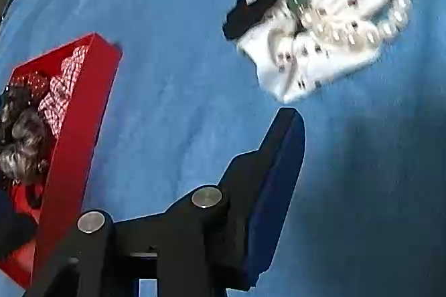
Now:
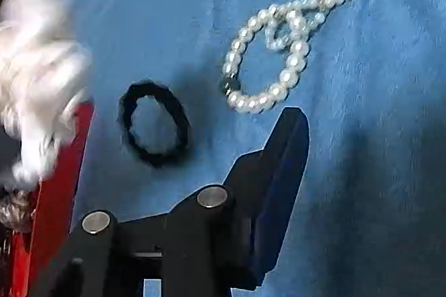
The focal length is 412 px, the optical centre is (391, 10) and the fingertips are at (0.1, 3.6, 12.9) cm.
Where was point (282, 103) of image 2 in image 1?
[384, 57]
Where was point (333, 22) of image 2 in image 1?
out of view
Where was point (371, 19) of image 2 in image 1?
out of view
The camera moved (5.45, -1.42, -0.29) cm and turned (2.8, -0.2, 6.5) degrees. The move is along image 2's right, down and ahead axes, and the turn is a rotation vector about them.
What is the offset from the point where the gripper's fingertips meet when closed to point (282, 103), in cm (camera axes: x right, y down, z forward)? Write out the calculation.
Same point in image 1: (384, 57)
Lens distortion: small
With the camera's turn undone = (384, 57) rotated by (-2.8, 0.2, -6.5) degrees = (392, 78)
Disparity in x = 392 - 282 = 110 px
Pixels from centre = 392 - 391 = 1 px
Depth = (focal length * move right - pixels from centre * move ahead) / disparity = (412 * 5.45 - 1 * (-0.29)) / 110 = (2245.4 - (-0.29)) / 110 = 2245.69 / 110 = 20.4 cm
Right of the camera ≈ -5.6 cm
Down from the camera ≈ 4.9 cm
From the fingertips = (right, down, depth) - fingertips = (-5.6, 4.9, 20.4) - (0.1, 3.6, 12.9) = (-5.7, 1.3, 7.5) cm
Would closing now pinch that exact spot? no
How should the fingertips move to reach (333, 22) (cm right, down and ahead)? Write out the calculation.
Same point in image 1: out of view, so can't triangulate
Depth by eye ≈ 21.8 cm
Right of the camera = (x - centre x) * depth / focal length = (333 - 391) * 21.8 / 412 = -3.1 cm
Down from the camera = (y - centre y) * depth / focal length = (22 - 10) * 21.8 / 412 = 0.6 cm
From the fingertips = (right, down, depth) - fingertips = (-3.1, 0.6, 21.8) - (0.1, 3.6, 12.9) = (-3.2, -3.0, 8.9) cm
Would closing now pinch that exact spot? no
